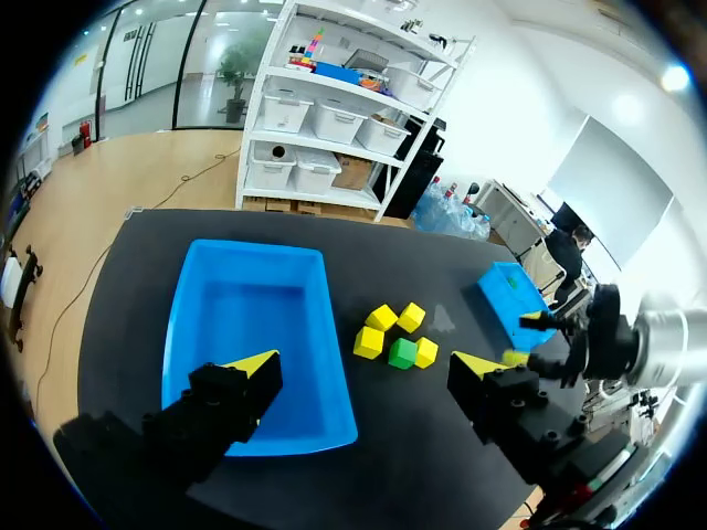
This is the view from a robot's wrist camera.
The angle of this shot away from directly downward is 48°.
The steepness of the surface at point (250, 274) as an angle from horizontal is 88°.
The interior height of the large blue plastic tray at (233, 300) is 7 cm.
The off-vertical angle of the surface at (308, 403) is 87°.
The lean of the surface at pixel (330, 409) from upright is 2°.
